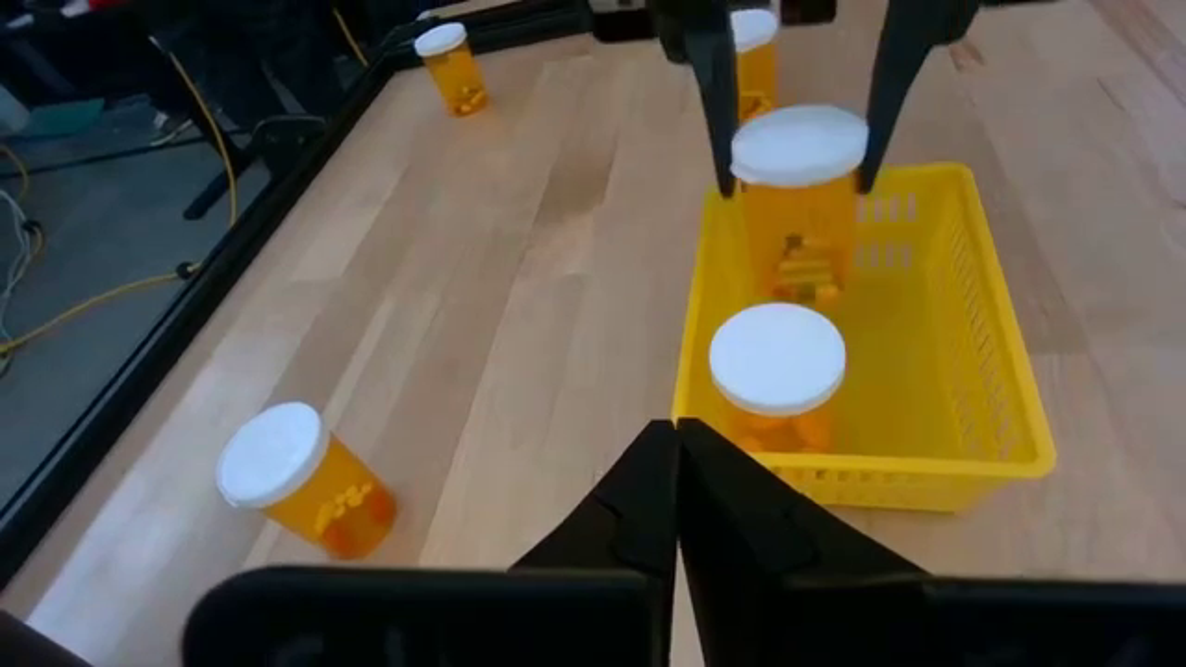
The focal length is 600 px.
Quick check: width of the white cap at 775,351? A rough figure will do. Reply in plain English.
About 4 centimetres.
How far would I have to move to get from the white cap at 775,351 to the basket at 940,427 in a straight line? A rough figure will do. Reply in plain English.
I'd say 9 centimetres.
